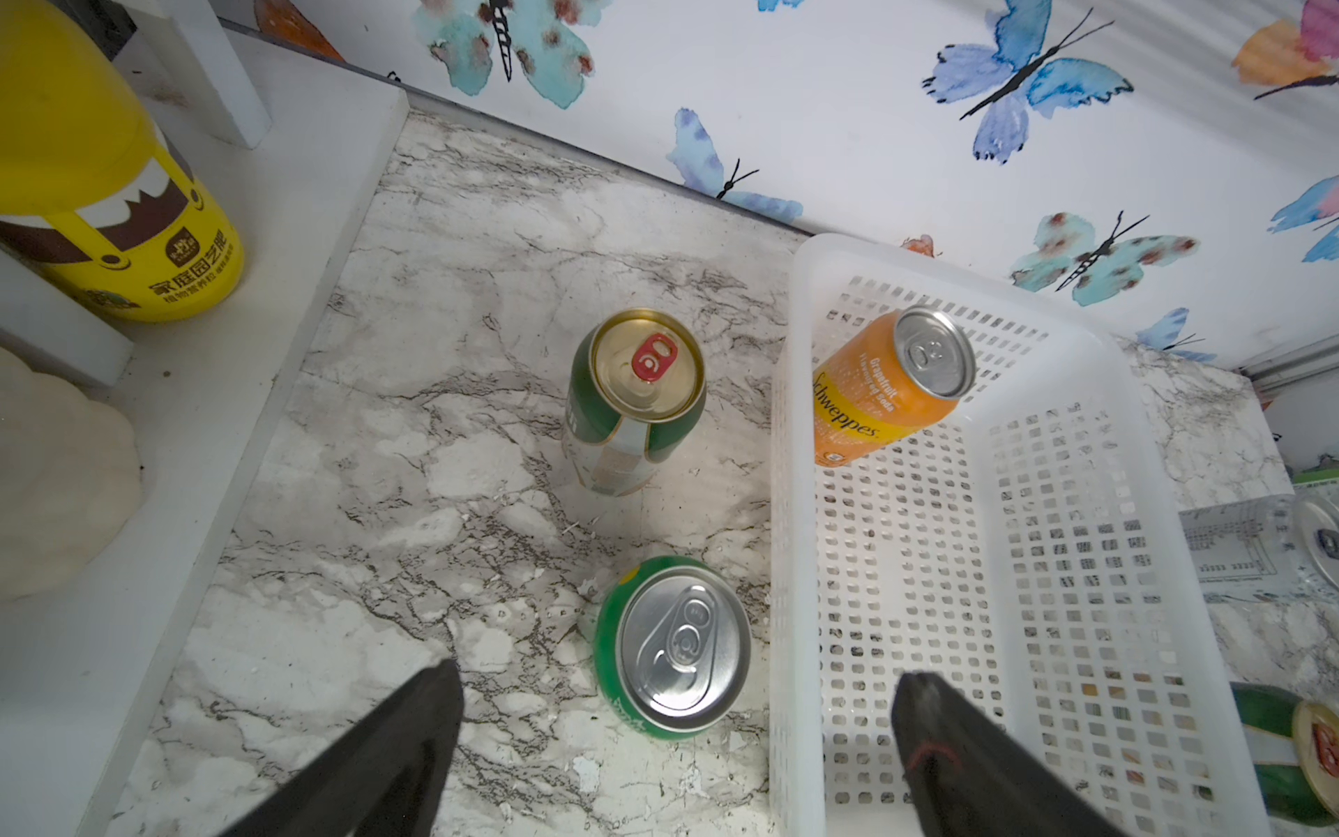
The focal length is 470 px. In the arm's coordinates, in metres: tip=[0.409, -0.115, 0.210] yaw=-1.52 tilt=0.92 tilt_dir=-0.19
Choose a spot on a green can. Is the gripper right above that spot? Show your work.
Green can: pixel (671, 643)
Going straight down, the gripper lands at: (608, 672)
Gap right in the image ≈ 0.023 m
Gap up in the image ≈ 0.009 m
Image right, in the arm's axes = (cos(yaw), sin(yaw)) = (cos(-1.52), sin(-1.52)) = (0.051, -0.999)
Image up, in the arm's axes = (-sin(yaw), cos(yaw)) = (0.999, 0.051)
Move = gap right × image right + gap up × image up = 0.023 × (0.051, -0.999) + 0.009 × (0.999, 0.051) = (0.010, -0.023) m
Goal = tip + move = (0.409, -0.115) + (0.010, -0.023) = (0.419, -0.138) m
Distance to move = √(0.010² + (-0.023)²) = 0.025 m
Lined up (within 0.02 m)? 0.025 ≥ 0.02, so no
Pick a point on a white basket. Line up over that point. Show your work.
White basket: pixel (987, 553)
Going straight down, the gripper lands at: (608, 672)
Gap right in the image ≈ 0.310 m
Gap up in the image ≈ 0.068 m
Image right, in the arm's axes = (cos(yaw), sin(yaw)) = (cos(-1.52), sin(-1.52)) = (0.051, -0.999)
Image up, in the arm's axes = (-sin(yaw), cos(yaw)) = (0.999, 0.051)
Move = gap right × image right + gap up × image up = 0.310 × (0.051, -0.999) + 0.068 × (0.999, 0.051) = (0.084, -0.306) m
Goal = tip + move = (0.409, -0.115) + (0.084, -0.306) = (0.493, -0.421) m
Distance to move = √(0.084² + (-0.306)²) = 0.317 m
Lined up before moving (within 0.02 m)? 0.317 ≥ 0.02, so no
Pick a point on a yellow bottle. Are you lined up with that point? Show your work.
Yellow bottle: pixel (137, 216)
Going straight down, the gripper lands at: (608, 672)
Gap right in the image ≈ -0.207 m
Gap up in the image ≈ 0.167 m
Image right, in the arm's axes = (cos(yaw), sin(yaw)) = (cos(-1.52), sin(-1.52)) = (0.051, -0.999)
Image up, in the arm's axes = (-sin(yaw), cos(yaw)) = (0.999, 0.051)
Move = gap right × image right + gap up × image up = -0.207 × (0.051, -0.999) + 0.167 × (0.999, 0.051) = (0.156, 0.215) m
Goal = tip + move = (0.409, -0.115) + (0.156, 0.215) = (0.565, 0.100) m
Distance to move = √(0.156² + 0.215²) = 0.266 m
Lined up (within 0.02 m)? 0.266 ≥ 0.02, so no
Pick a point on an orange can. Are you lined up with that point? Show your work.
Orange can: pixel (895, 379)
Going straight down, the gripper lands at: (608, 672)
Gap right in the image ≈ 0.144 m
Gap up in the image ≈ 0.128 m
Image right, in the arm's axes = (cos(yaw), sin(yaw)) = (cos(-1.52), sin(-1.52)) = (0.051, -0.999)
Image up, in the arm's axes = (-sin(yaw), cos(yaw)) = (0.999, 0.051)
Move = gap right × image right + gap up × image up = 0.144 × (0.051, -0.999) + 0.128 × (0.999, 0.051) = (0.135, -0.137) m
Goal = tip + move = (0.409, -0.115) + (0.135, -0.137) = (0.544, -0.252) m
Distance to move = √(0.135² + (-0.137)²) = 0.192 m
Lined up (within 0.02 m)? 0.192 ≥ 0.02, so no
